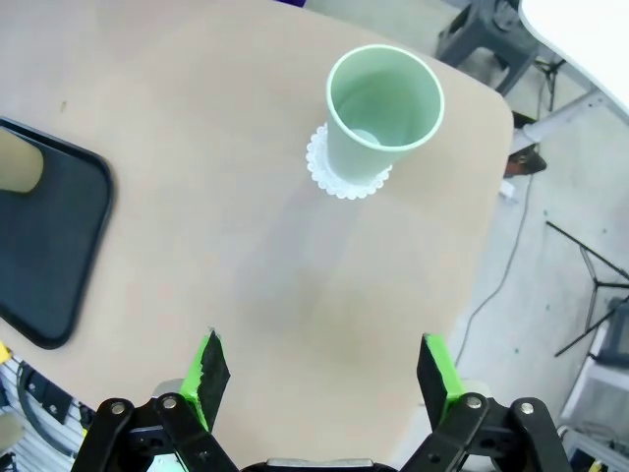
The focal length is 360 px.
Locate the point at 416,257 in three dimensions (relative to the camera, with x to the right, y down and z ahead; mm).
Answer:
(109, 13, 394)

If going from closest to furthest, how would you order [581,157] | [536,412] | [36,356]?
[536,412]
[36,356]
[581,157]

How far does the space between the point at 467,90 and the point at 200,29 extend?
1.175ft

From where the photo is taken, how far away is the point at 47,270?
36.5 cm

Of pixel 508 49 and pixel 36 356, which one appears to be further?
pixel 508 49

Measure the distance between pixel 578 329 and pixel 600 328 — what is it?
15.7cm

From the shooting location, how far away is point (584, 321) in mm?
1291

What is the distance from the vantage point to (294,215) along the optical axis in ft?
1.28

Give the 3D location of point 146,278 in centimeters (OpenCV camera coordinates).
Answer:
(-20.0, 3.9, 37.9)

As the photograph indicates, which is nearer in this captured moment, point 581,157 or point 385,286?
point 385,286

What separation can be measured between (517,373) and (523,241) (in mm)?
550

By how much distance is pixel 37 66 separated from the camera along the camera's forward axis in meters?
0.38

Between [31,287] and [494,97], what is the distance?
0.67 metres

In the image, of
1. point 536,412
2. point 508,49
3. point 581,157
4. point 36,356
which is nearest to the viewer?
point 536,412

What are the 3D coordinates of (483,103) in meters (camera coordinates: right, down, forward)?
(0.210, -0.183, 0.404)

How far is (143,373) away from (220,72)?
1.234 ft

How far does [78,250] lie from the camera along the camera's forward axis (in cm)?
36.8

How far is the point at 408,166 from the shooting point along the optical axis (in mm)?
398

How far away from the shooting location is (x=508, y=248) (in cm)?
128.3

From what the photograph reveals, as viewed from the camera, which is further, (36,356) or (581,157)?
(581,157)

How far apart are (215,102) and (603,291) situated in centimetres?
176.7

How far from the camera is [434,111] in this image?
25.1 cm

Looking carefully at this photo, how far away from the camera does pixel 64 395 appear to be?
1.596 feet
